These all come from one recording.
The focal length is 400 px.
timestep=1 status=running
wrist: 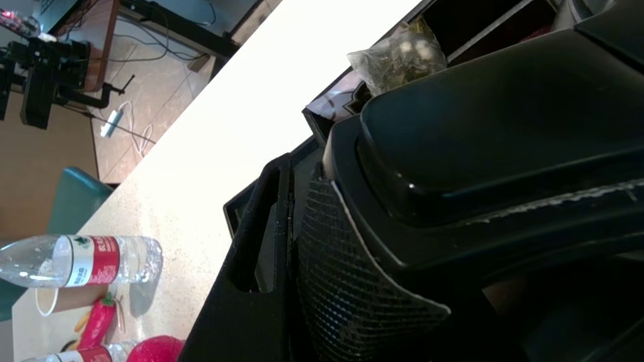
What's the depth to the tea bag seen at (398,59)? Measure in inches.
9.5
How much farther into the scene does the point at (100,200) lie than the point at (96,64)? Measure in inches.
13.2
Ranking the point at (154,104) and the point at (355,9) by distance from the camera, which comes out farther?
point at (154,104)
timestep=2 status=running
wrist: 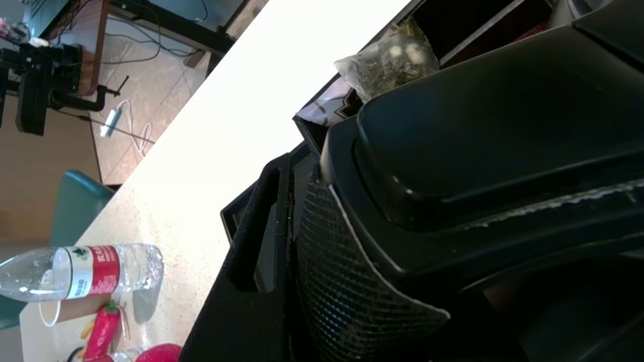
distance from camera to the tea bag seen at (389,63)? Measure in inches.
9.1
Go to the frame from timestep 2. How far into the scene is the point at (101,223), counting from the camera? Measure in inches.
26.7
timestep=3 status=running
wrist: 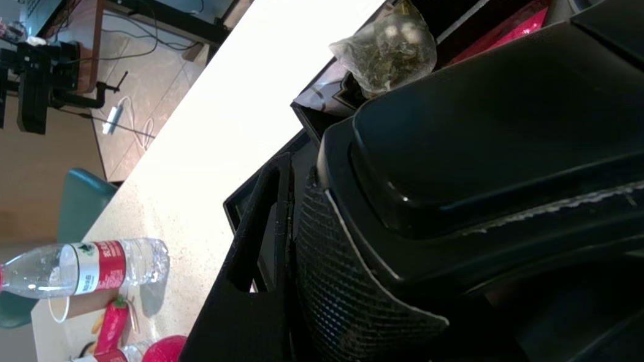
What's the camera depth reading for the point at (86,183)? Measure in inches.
53.9
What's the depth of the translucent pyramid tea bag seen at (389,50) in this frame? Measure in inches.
8.9
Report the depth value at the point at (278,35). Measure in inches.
17.3
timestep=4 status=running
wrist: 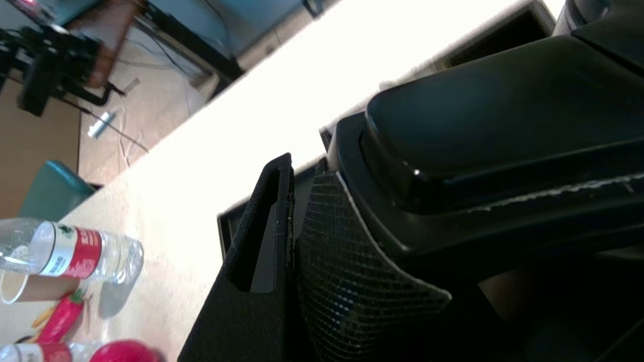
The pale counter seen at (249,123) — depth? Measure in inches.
20.0
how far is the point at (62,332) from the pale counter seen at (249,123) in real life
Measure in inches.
16.4
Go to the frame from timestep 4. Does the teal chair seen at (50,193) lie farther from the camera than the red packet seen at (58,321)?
Yes
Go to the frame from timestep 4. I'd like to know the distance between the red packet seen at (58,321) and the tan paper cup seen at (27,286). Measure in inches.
2.9
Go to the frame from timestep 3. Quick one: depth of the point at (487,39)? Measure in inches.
9.4
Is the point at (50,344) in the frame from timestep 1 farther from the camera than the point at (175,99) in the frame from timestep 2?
No
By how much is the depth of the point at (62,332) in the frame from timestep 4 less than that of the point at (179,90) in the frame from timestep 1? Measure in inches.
62.9
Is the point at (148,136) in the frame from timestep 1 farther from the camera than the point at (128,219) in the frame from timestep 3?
Yes
